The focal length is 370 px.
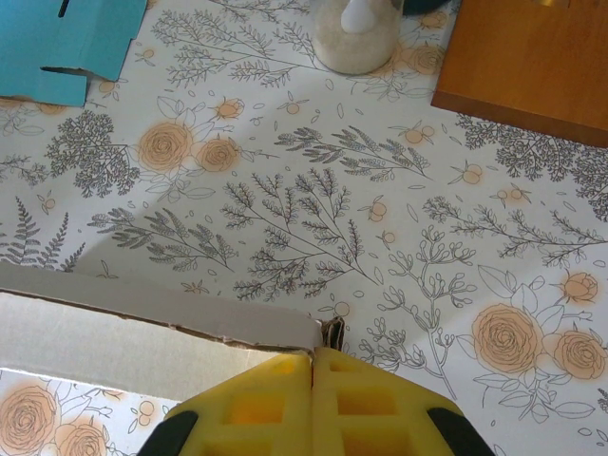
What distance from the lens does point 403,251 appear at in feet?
0.775

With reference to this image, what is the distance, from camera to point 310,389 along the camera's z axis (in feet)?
0.231

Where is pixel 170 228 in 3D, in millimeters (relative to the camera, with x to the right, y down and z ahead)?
(-93, 1, 252)

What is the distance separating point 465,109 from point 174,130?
21.1cm

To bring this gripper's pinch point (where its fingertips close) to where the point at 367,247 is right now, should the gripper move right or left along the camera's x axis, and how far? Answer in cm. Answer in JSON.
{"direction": "right", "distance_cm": 3.8}

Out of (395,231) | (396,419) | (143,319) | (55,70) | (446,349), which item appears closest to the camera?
(396,419)

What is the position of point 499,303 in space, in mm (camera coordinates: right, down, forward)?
(116, 46, 223)

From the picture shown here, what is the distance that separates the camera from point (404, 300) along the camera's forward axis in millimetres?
227

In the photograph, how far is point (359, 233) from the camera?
24.2 cm

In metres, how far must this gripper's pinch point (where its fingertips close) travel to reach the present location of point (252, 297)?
0.146

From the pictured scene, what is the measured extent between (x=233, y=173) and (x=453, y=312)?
0.171 meters

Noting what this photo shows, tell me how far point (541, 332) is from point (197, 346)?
0.210m

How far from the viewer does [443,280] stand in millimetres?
229

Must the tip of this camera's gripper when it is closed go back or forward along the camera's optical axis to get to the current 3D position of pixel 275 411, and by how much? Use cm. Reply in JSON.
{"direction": "back", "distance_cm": 2.1}

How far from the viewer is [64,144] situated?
279 millimetres

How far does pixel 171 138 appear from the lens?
27.4 centimetres

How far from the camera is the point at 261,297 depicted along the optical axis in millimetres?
234

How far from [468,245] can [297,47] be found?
0.646 feet

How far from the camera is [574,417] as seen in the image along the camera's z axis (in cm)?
20.2

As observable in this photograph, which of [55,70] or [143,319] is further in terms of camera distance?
[55,70]

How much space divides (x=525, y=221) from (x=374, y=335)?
12.2 cm

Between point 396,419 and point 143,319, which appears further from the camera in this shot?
point 143,319

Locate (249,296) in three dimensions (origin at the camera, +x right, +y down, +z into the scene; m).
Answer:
(-0.036, 0.044, 0.235)

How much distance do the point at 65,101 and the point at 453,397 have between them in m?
0.345

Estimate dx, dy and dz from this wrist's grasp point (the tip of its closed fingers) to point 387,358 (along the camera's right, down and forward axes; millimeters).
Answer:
(46, 42, 125)

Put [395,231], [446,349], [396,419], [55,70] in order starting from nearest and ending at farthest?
[396,419] → [446,349] → [395,231] → [55,70]
